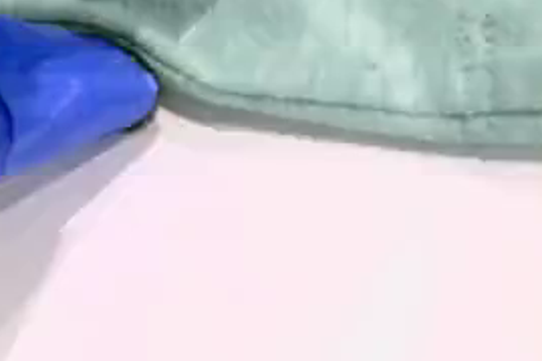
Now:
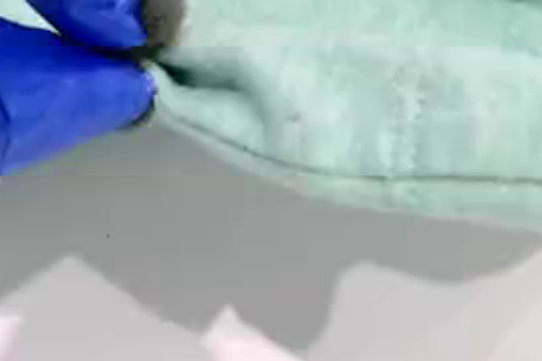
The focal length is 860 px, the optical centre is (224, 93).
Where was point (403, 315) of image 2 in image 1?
[283, 176]
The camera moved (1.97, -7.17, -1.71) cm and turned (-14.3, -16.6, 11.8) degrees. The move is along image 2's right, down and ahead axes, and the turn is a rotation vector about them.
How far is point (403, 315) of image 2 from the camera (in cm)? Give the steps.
Same point in image 1: (283, 176)
Lens distortion: too large to triangulate
Estimated depth ≈ 15.8 cm
